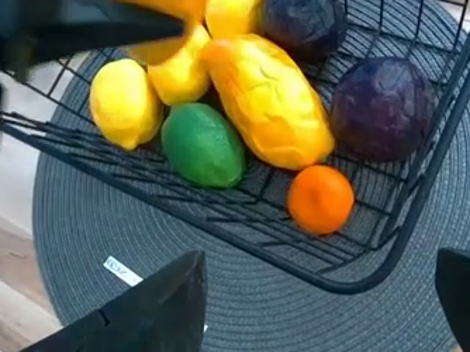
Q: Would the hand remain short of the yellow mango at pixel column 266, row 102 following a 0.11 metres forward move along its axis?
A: yes
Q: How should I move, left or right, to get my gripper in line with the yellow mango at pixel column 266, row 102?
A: left
